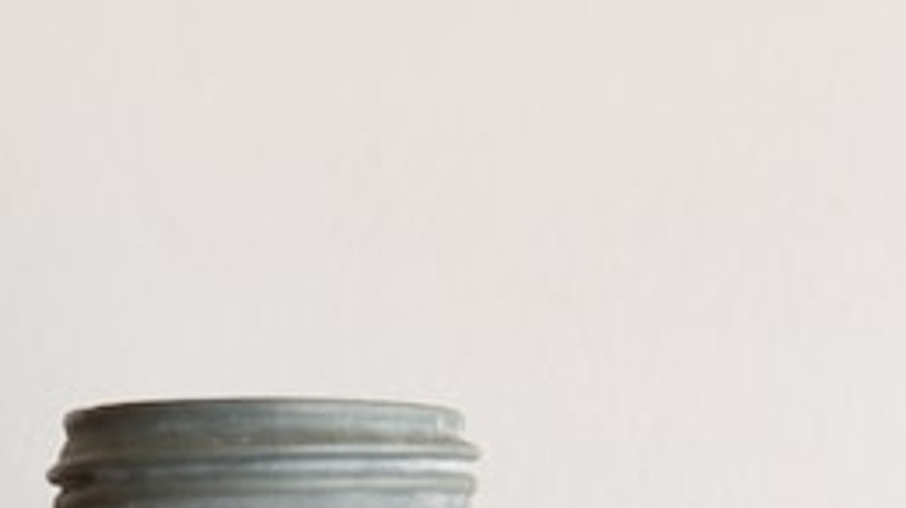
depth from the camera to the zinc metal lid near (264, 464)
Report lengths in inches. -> The depth is 30.6in.
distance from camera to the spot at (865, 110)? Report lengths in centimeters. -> It's about 94.3cm away.
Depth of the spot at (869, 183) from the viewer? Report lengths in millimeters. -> The camera is 944mm from the spot at (869, 183).
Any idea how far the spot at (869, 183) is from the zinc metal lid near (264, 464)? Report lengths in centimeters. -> My estimate is 22.1cm.
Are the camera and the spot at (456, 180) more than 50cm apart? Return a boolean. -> True
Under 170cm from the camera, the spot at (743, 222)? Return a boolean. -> True
